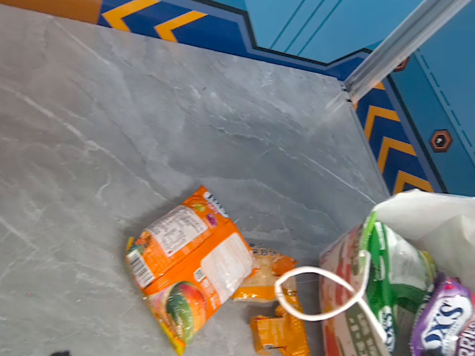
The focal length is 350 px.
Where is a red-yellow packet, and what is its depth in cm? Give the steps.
Position in the image: (190, 256)
Edge pixels: (148, 302), (240, 234)
Size in the image = sqrt((240 - 148)**2 + (302 - 234)**2) = 114 px
Real size ~ 13.1 cm
Distance = focal length * real size / size in the image = 350 * 13.1 / 114 = 40.2 cm
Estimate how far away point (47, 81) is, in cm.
45.8
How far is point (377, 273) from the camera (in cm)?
31.5
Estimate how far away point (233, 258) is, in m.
0.43
